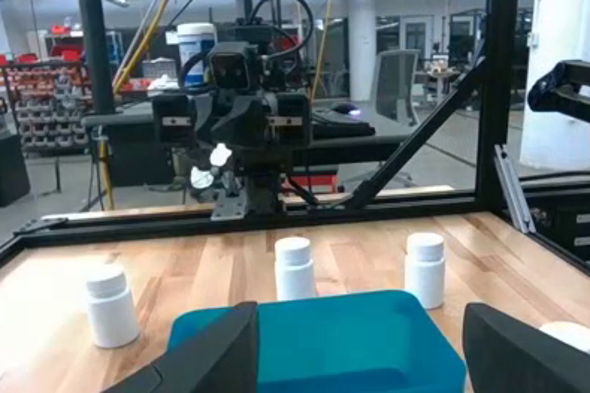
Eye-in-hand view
[request] If you want to line up with the bottle cap at pixel column 293, row 248, is it a left or a right move?
[reply] left
[request] How much distance separates the camera from the bottle cap at pixel column 293, row 248? No need to be exact.
[reply] 55 centimetres
